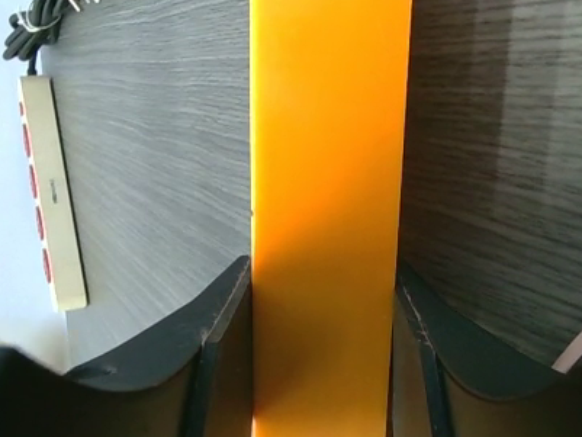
Question: Give an estimate of the distance between the spot at <80, 151> and the spot at <199, 312>. [centimetres] Return JSON.
Answer: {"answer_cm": 46.9}

Question: Give an estimate of the distance between the spot at <485, 61> and the spot at <21, 402>. [centimetres] Return JSON.
Answer: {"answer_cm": 11.5}

Question: Give an estimate of the distance between the spot at <238, 199> and the spot at <359, 217>. [centimetres] Return JSON.
Answer: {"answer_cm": 14.0}

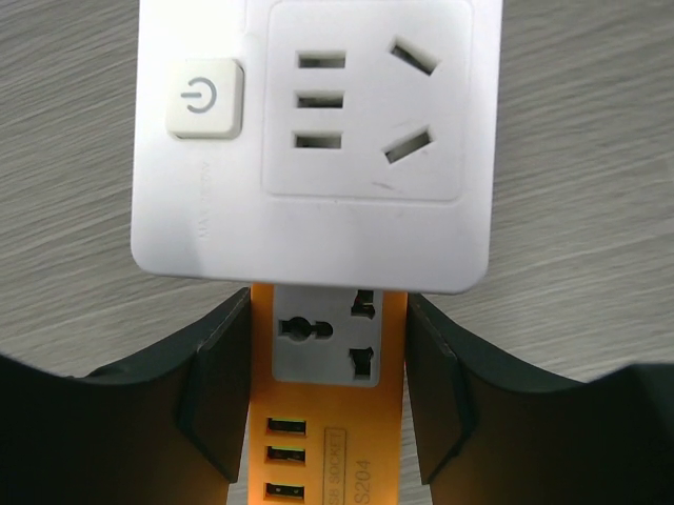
Question: Give an estimate of the distance between the spot at <630, 350> and the spot at <209, 371>. [centimetres] Return JSON.
Answer: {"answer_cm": 16.5}

Question: Give an estimate of the distance between the spot at <553, 59> and the spot at <475, 41>. [centimetres] Return JSON.
Answer: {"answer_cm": 10.9}

Question: Give an estimate of the distance between the spot at <297, 411> and the spot at <216, 464>. [centimetres] Return JSON.
Answer: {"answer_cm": 3.6}

